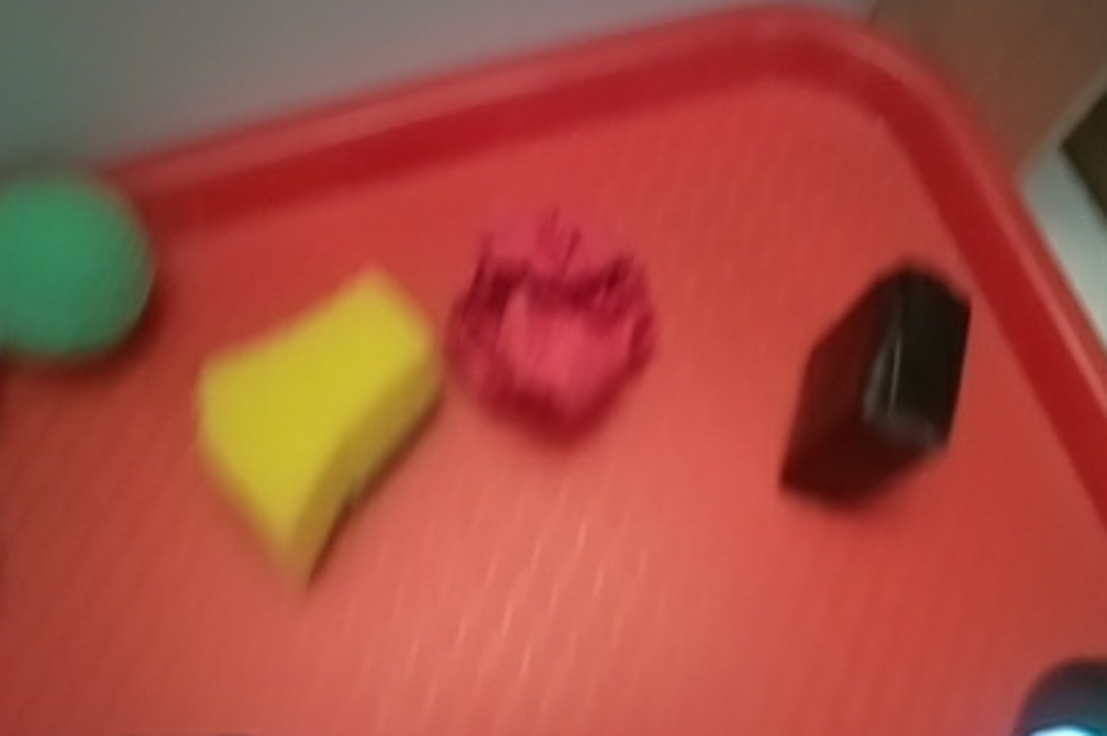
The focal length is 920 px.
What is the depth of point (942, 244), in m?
0.271
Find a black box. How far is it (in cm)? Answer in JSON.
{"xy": [881, 377], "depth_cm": 19.6}
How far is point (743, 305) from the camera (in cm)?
25.4
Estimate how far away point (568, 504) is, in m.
0.229
